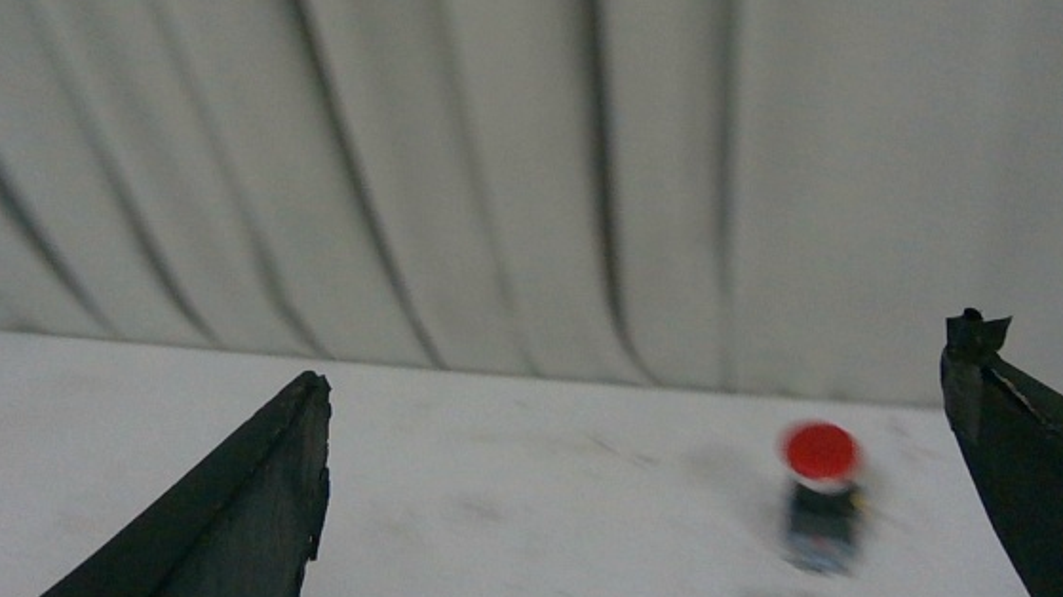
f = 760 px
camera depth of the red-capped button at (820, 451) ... 37.2 cm.
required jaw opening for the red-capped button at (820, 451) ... 3.6 cm.
